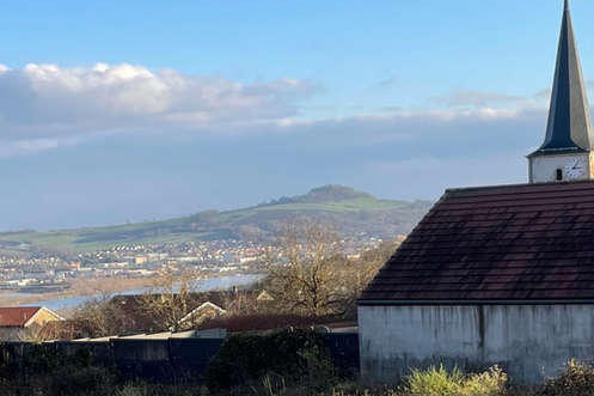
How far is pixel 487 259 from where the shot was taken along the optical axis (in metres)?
24.1

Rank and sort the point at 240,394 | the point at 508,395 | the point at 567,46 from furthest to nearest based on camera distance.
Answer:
the point at 567,46, the point at 240,394, the point at 508,395

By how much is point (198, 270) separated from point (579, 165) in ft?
87.0

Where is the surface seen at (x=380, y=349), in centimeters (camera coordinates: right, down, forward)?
(203, 366, 2416)

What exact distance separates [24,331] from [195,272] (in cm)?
1067

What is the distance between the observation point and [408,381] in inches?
770

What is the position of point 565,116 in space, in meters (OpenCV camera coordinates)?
(13.62, -4.10, 50.30)

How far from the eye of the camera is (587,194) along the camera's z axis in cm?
2487

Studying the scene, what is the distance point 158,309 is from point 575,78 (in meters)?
26.7

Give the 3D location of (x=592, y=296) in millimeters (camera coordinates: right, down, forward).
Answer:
(6401, 2128, 21526)

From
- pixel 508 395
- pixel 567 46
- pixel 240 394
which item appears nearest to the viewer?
pixel 508 395

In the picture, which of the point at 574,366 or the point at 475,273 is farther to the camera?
the point at 475,273

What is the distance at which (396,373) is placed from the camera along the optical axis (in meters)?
23.8

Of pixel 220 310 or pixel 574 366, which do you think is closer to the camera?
pixel 574 366

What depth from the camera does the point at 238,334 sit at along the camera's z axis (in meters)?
24.6

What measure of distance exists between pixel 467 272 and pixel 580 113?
95.0 ft

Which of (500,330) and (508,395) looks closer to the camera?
(508,395)

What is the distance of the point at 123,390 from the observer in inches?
897

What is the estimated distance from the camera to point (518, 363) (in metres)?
22.5

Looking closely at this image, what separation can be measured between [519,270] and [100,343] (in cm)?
1089

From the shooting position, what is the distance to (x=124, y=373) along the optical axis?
25437 millimetres

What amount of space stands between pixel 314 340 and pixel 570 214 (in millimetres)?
6949

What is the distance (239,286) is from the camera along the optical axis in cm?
7048
